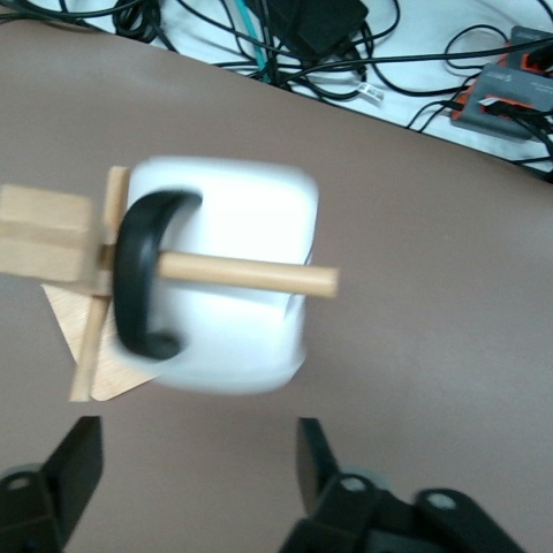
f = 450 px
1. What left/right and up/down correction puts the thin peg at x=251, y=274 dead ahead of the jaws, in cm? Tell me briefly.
Just 1.9 centimeters right and 6.6 centimeters up.
